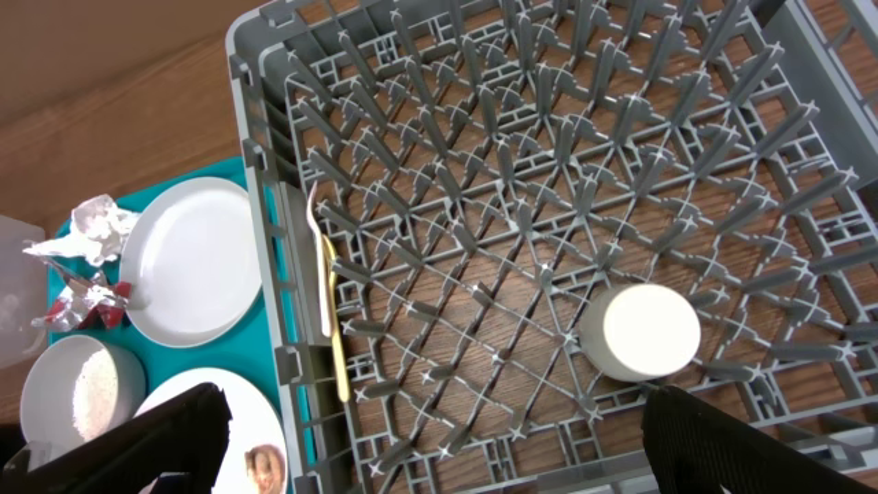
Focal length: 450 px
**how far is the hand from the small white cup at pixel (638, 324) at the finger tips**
Distance from the claw tips to the small white cup at pixel (638, 324) is estimated at 22.4 centimetres.

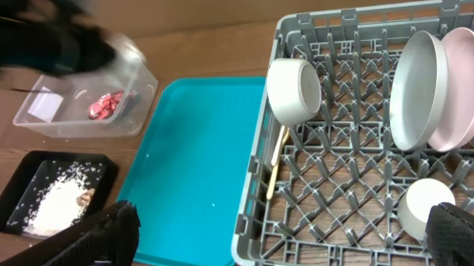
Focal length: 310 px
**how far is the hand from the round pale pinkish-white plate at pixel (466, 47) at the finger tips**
Distance from the claw tips to the round pale pinkish-white plate at pixel (466, 47) is estimated at 44.4 centimetres.

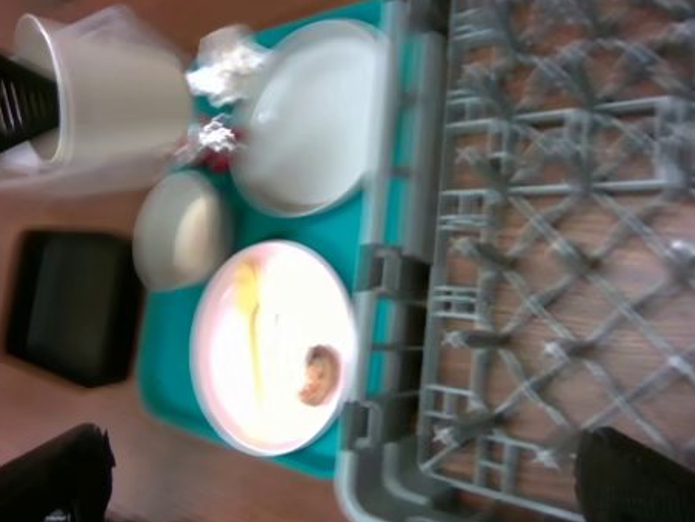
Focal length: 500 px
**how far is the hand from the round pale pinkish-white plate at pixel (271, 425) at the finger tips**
Distance from the claw tips to the round pale pinkish-white plate at pixel (271, 425) is estimated at 37.4 centimetres.

